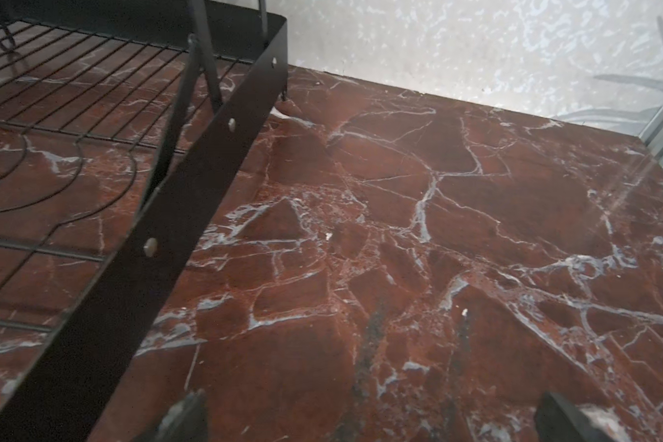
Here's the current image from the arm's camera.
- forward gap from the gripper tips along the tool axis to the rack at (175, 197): 8.5 cm.
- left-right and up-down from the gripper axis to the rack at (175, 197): 9.6 cm to the left, then 2.5 cm up.
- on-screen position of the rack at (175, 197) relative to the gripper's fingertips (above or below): Above.
